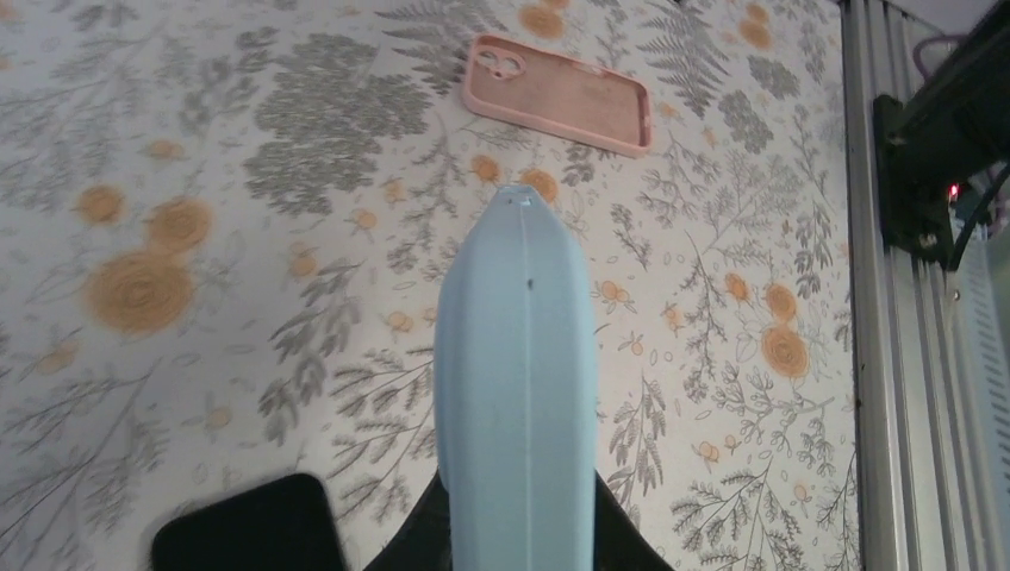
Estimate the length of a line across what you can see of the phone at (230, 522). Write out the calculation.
Actual size ≈ 6.6 cm
Edges: (172, 522), (332, 522)
Size in the image = 332 − 172 = 160 px
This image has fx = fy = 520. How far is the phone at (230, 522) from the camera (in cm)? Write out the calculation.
Depth = focal length × actual size ÷ size in the image = 520 × 6.6 ÷ 160 = 21.4 cm
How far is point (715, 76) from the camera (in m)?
0.483
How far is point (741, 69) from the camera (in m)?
0.501
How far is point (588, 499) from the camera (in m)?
0.072
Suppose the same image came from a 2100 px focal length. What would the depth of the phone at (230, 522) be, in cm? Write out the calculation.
Depth = focal length × actual size ÷ size in the image = 2100 × 6.6 ÷ 160 = 86.6 cm
